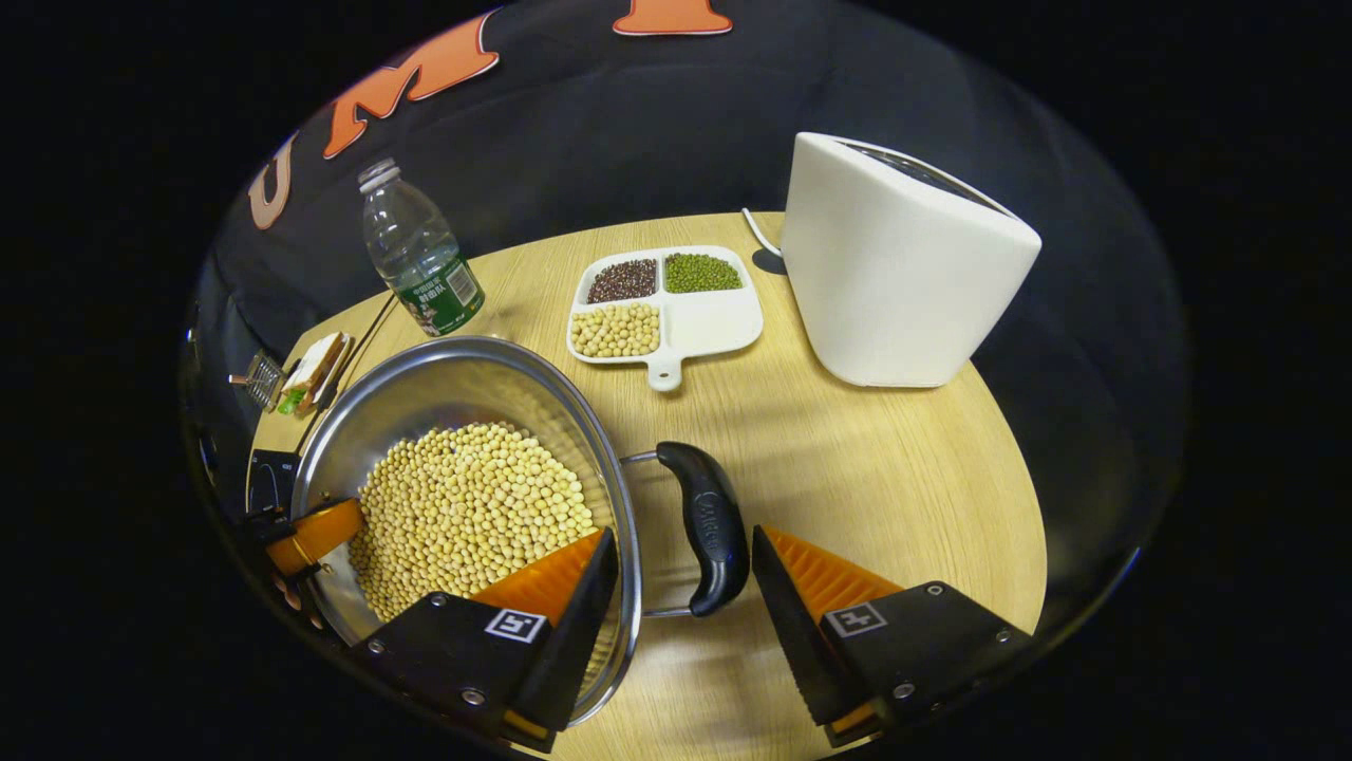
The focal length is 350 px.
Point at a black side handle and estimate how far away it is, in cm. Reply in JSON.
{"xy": [715, 532], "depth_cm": 12.5}
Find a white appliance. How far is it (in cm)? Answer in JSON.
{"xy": [908, 252], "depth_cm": 11.7}
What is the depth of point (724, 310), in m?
0.253
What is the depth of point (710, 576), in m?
0.117
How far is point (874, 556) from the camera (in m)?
0.154
